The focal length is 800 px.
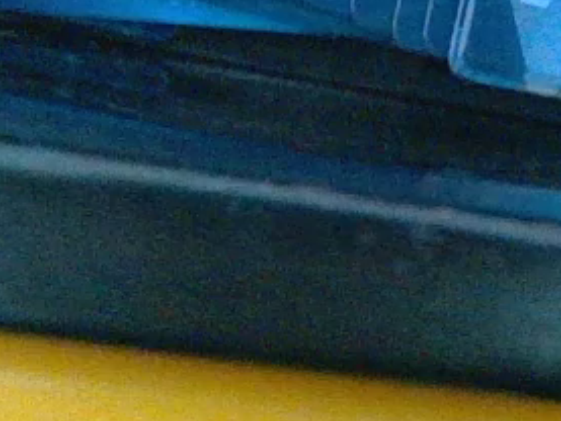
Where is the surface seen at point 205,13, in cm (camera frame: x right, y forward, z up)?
(-1.0, 10.9, 2.7)

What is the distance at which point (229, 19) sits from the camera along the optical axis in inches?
4.30

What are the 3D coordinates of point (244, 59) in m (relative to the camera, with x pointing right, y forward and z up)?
(-0.005, 0.115, 0.022)

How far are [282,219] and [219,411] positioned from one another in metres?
0.011

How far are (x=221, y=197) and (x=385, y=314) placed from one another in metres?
0.011

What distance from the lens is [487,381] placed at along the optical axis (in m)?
0.045

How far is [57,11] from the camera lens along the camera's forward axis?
109mm

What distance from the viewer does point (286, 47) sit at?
0.371 feet

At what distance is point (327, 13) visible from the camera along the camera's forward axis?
109 millimetres

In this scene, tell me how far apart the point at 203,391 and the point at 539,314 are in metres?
0.019

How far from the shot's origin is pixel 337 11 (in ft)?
0.358

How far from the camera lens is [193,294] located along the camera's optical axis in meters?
0.043

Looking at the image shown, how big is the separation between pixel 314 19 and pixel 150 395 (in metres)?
0.077

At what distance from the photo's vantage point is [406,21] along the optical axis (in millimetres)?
109

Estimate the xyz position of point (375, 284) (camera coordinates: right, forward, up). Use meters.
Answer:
(0.005, 0.043, -0.004)

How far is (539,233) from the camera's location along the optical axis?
0.141 feet
